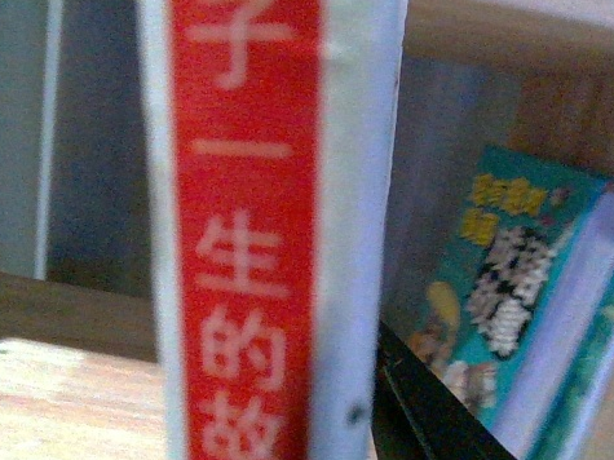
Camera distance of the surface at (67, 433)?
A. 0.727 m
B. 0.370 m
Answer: B. 0.370 m
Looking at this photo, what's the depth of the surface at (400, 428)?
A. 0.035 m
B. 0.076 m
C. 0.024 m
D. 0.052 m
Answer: B. 0.076 m
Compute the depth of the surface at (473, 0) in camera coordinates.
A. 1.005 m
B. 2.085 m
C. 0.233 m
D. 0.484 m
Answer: C. 0.233 m
